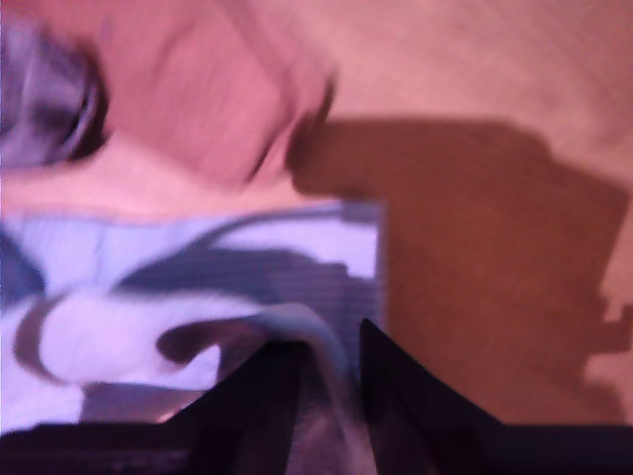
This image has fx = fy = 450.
the spot at (x=470, y=292) distance from lens:
17.7cm.
measured distance the spot at (x=594, y=344) to the spot at (x=321, y=274):
12.2cm.
estimated 3D distance, the spot at (x=476, y=311) to the spot at (x=402, y=53):
10.3cm.
closest between the spot at (x=594, y=344) and the spot at (x=321, y=274):
The spot at (x=321, y=274).
the spot at (x=402, y=53) z distance from camera:
16.6cm.
depth at the spot at (x=476, y=311):
17.8cm.
